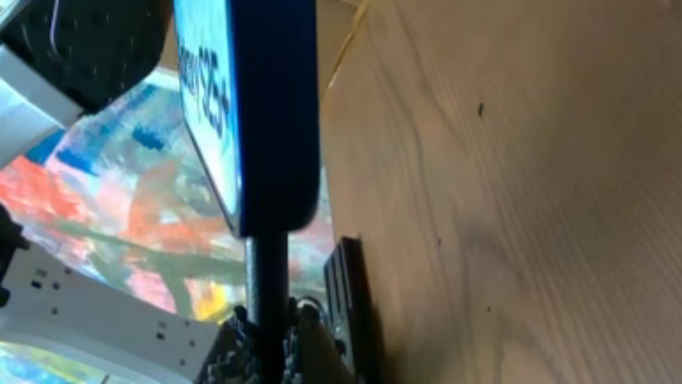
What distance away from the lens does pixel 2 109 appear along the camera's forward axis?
248mm

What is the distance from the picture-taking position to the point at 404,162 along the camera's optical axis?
63.3cm

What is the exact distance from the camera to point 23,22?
0.222m

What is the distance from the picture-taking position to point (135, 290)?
4.244ft

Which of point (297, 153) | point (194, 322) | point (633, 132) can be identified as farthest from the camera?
point (194, 322)

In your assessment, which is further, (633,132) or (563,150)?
(563,150)

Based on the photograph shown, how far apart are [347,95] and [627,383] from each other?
1.972ft

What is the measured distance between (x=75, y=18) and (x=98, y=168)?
0.895 meters

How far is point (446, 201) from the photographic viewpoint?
53.3 centimetres

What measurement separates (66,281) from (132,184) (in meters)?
0.707

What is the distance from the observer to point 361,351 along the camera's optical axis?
58.1cm

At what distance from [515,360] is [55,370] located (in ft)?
4.722

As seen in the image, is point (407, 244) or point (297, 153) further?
point (407, 244)

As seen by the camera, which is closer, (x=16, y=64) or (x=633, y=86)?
(x=16, y=64)

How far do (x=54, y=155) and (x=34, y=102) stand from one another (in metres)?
0.865

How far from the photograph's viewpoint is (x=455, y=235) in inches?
20.06

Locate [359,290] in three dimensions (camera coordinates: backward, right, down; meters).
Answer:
(-0.636, 0.017, 0.104)

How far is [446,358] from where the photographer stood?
0.482 m

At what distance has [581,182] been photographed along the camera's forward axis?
38.9cm

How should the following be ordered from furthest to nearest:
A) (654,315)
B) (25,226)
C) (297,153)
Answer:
(25,226)
(654,315)
(297,153)

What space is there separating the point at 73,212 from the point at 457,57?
86.5 centimetres

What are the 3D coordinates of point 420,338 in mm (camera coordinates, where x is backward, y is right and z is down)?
(-525, 66, 126)

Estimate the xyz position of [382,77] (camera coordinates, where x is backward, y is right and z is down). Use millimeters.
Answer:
(-746, 51, -147)
